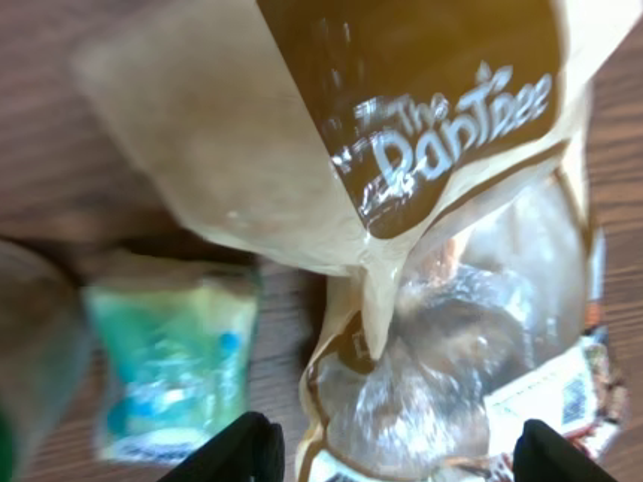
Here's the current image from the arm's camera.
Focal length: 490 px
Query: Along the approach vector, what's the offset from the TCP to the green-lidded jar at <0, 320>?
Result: 3.9 cm
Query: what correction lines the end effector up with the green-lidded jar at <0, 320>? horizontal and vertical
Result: left: 10.6 cm / up: 0.3 cm
